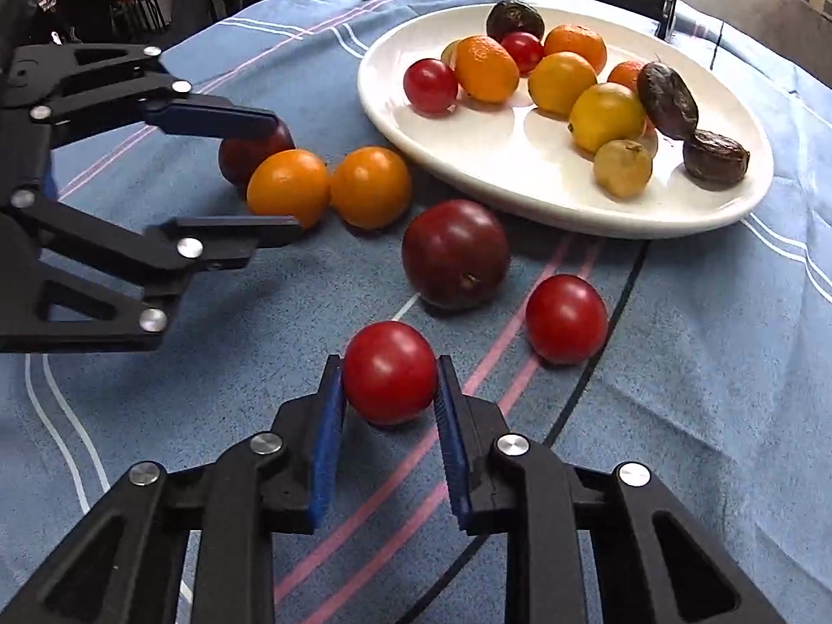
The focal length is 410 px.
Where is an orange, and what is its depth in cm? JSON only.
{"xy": [290, 182], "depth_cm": 16.5}
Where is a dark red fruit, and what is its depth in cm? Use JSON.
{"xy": [566, 314], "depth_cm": 12.1}
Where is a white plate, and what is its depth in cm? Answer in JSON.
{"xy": [511, 155], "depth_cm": 19.5}
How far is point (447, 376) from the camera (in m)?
0.11
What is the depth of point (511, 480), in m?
0.07
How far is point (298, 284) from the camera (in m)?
0.17
